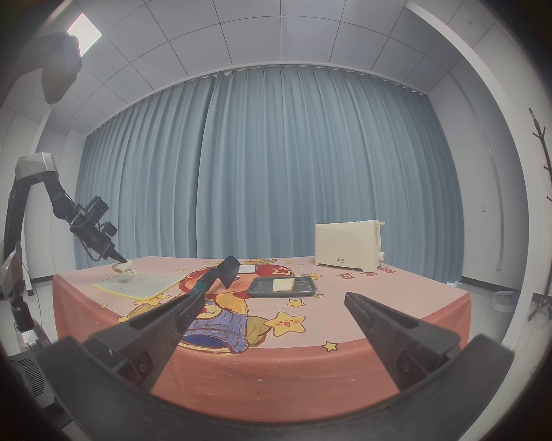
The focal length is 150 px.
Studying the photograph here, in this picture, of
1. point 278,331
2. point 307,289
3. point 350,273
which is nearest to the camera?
point 278,331

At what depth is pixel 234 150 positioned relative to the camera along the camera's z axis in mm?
1290

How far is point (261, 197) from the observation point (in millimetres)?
1239

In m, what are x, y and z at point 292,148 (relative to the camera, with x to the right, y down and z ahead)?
(0.145, -0.647, 1.254)

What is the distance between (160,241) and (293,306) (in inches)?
60.57

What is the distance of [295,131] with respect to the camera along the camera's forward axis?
126.6 cm

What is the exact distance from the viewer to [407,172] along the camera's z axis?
1209 millimetres

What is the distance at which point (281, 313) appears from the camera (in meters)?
0.242

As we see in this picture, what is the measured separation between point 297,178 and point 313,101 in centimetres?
91.6

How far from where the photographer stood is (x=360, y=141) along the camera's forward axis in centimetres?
125.1

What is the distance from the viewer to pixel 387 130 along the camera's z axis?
48.73 inches

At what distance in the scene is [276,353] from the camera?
14.5 centimetres

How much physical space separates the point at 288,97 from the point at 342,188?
3.664ft

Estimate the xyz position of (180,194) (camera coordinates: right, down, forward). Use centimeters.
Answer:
(-89.3, -25.0, 125.8)

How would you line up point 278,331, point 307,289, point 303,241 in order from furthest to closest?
point 303,241
point 307,289
point 278,331

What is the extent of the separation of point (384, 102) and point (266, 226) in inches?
79.89

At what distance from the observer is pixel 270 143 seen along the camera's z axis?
1.275 m

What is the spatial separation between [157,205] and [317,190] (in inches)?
60.54

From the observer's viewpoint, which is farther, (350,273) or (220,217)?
(220,217)

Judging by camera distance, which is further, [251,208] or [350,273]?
[251,208]

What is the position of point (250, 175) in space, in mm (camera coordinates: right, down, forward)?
(-220, -389, 1259)

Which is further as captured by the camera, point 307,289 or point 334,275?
point 334,275

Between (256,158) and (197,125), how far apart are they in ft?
2.497
